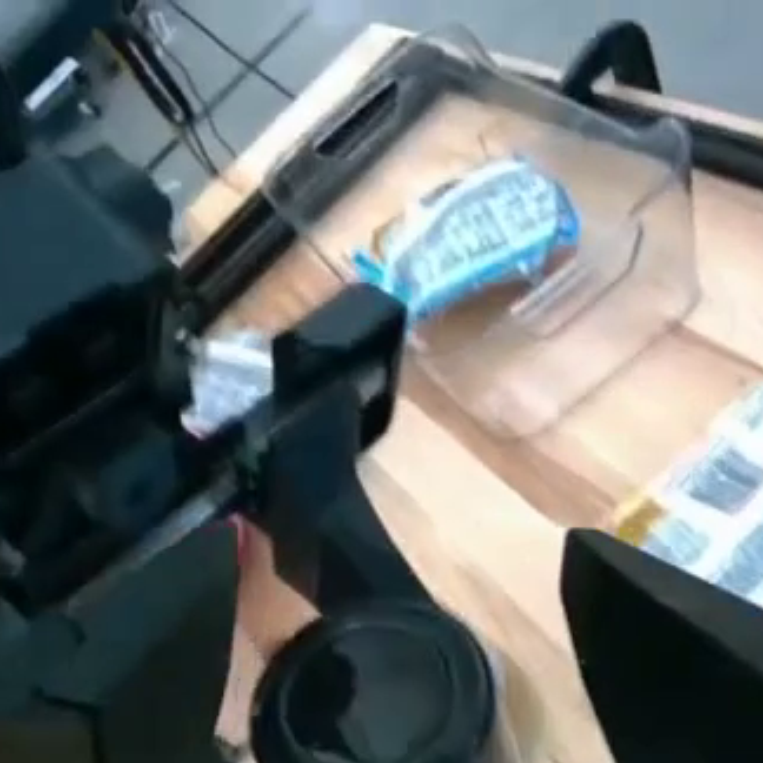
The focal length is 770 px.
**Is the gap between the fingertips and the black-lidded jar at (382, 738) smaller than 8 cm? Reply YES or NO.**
YES.

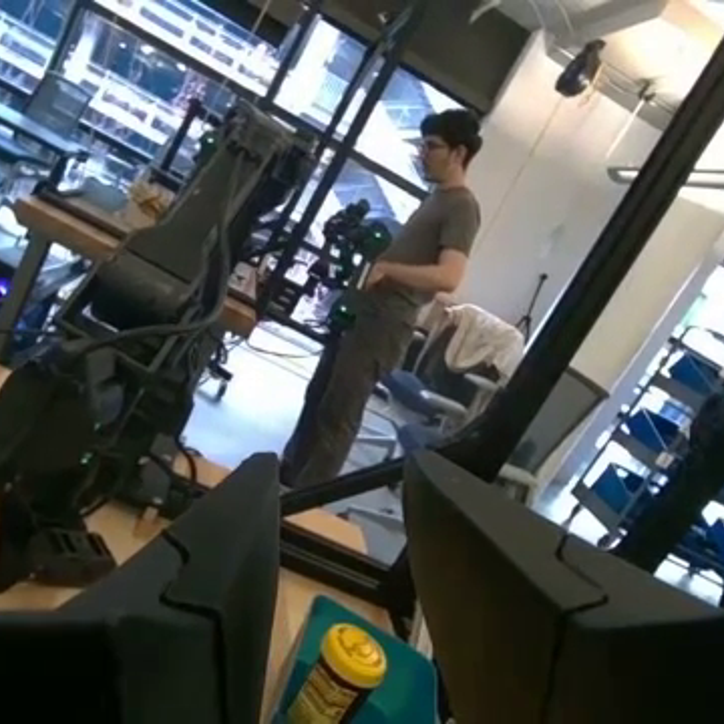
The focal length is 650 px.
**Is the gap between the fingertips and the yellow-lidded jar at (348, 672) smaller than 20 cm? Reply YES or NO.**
NO.

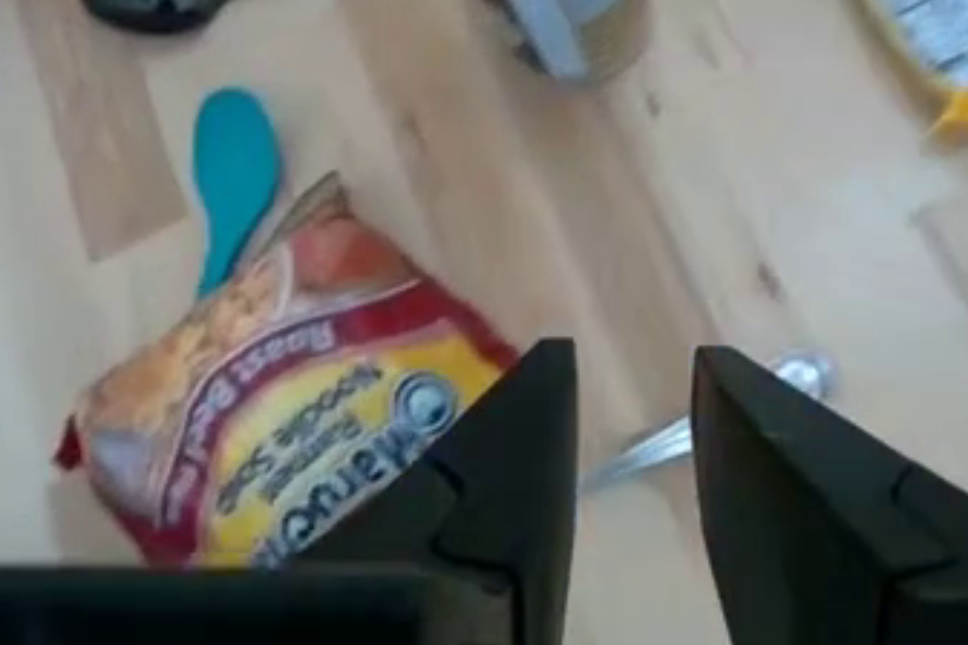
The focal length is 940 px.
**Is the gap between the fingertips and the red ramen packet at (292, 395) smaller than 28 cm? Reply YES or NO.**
YES.

